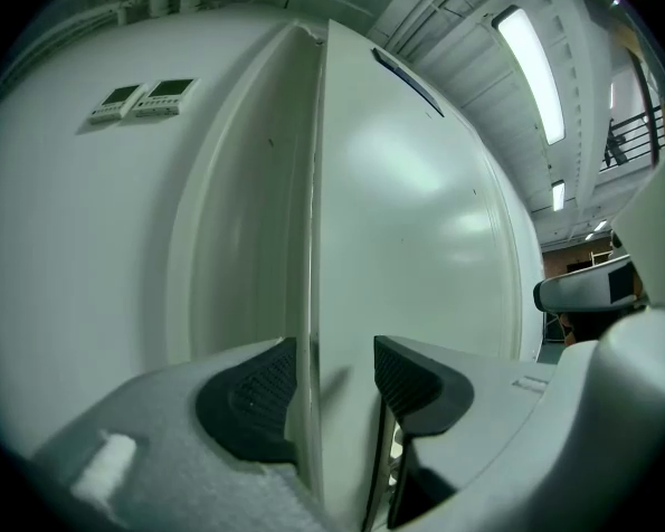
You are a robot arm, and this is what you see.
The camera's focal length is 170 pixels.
Estimate depth: the surface at x=386, y=303. Answer: 129 millimetres
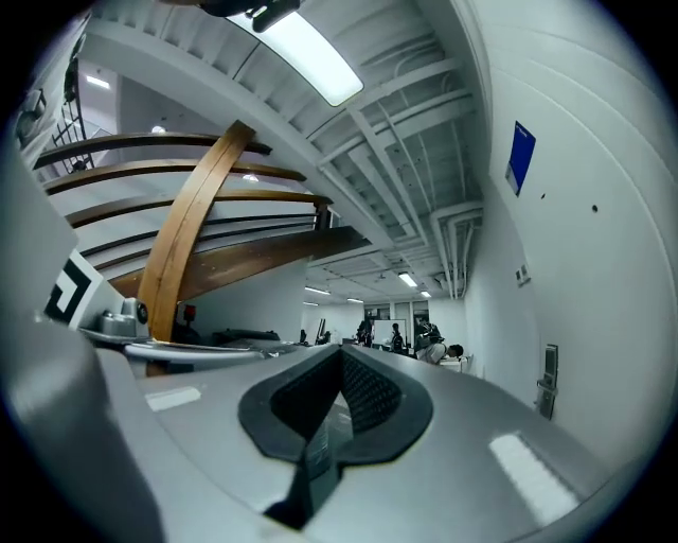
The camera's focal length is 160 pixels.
Estimate depth: the surface at x=270, y=329. Answer: 1996 millimetres
